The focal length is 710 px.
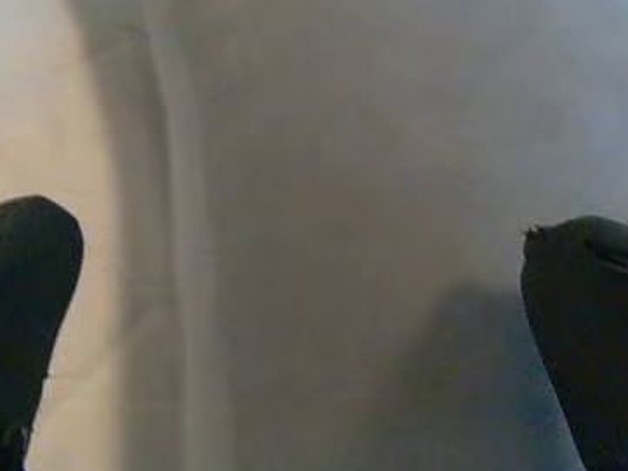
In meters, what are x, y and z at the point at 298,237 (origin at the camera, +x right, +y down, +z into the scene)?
(-0.003, 0.000, 0.137)

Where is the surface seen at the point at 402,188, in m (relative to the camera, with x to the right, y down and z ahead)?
(0.016, -0.009, 0.134)

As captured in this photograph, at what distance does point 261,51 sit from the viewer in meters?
0.18

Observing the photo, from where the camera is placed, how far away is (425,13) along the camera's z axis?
0.17 meters

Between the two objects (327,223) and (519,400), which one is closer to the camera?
(519,400)

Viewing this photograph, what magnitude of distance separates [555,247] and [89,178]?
0.640ft

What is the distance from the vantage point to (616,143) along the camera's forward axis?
0.463 ft

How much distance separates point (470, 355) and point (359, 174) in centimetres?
4.4

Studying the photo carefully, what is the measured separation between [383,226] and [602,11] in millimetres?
87

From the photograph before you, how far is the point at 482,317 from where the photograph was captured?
0.371ft

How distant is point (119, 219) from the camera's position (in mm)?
252

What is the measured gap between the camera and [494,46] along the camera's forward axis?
15.7 centimetres

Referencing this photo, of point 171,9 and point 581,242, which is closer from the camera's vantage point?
point 581,242

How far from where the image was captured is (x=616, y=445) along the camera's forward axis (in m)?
0.09

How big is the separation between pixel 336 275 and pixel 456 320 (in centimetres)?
2.3

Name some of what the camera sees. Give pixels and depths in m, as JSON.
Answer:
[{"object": "pillow", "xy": [428, 171], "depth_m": 0.135}]

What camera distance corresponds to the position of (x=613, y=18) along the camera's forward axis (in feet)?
0.56

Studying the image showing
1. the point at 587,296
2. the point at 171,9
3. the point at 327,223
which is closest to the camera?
the point at 587,296
